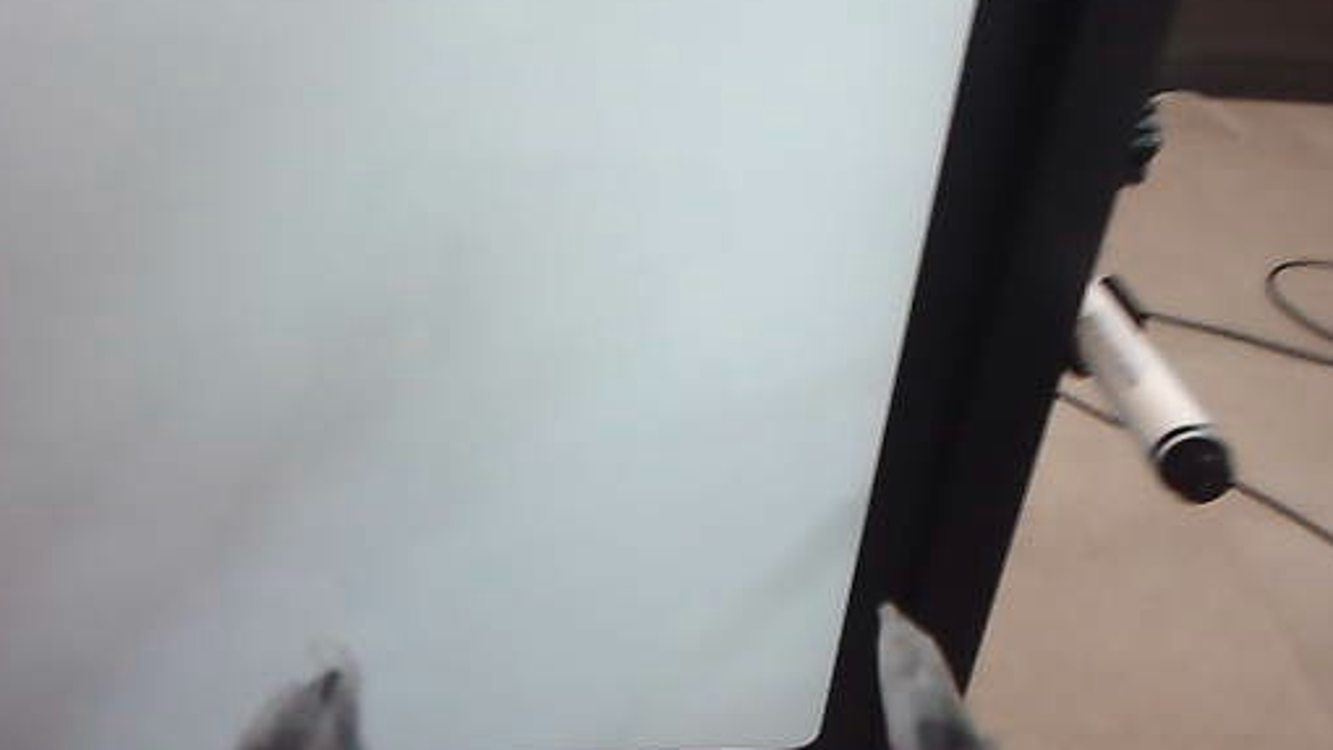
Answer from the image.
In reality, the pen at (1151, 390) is 0.016 m wide.
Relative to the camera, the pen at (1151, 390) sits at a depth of 0.256 m.
